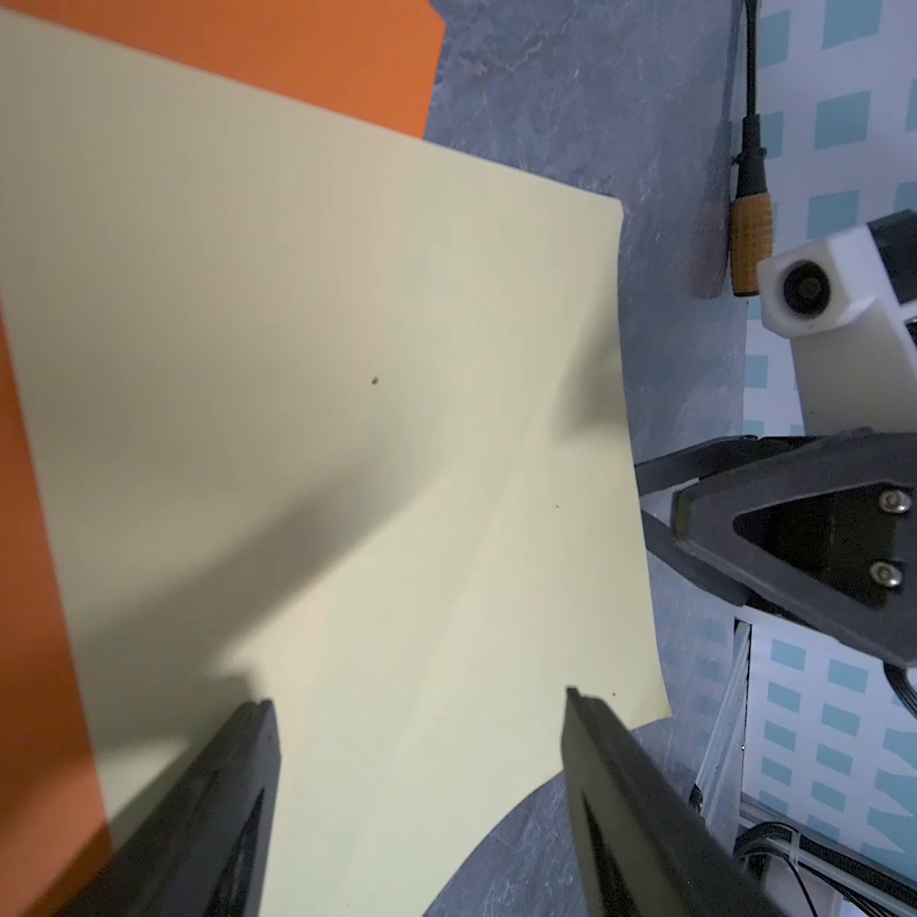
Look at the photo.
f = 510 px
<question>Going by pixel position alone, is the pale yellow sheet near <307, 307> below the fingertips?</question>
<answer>No</answer>
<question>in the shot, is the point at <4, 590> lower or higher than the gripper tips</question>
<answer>Higher</answer>
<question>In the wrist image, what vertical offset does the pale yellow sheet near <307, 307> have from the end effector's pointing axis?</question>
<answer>2.6 inches up</answer>
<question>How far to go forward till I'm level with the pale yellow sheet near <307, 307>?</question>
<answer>Approx. 1.3 inches</answer>
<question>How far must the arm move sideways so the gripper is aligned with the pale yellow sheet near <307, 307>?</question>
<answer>0.7 inches to the left</answer>
